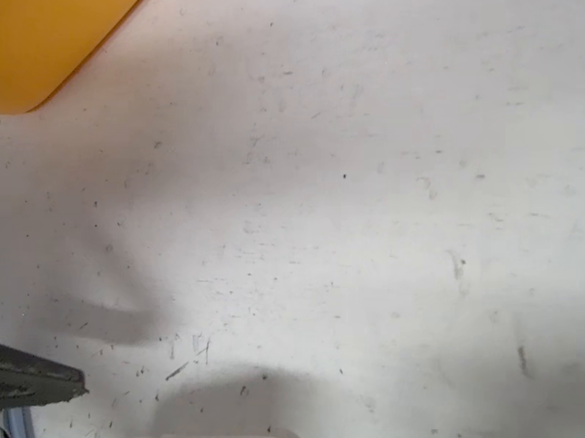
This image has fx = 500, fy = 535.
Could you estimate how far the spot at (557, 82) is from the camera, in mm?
152 millimeters, roughly.
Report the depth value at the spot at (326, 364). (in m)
Around 0.158 meters.
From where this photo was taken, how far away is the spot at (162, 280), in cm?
The camera is 20.0 centimeters from the spot at (162, 280).
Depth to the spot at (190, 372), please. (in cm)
Somewhere near 18.1 centimeters.
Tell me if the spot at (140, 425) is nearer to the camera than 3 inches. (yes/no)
no
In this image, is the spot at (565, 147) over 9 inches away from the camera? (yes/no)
no
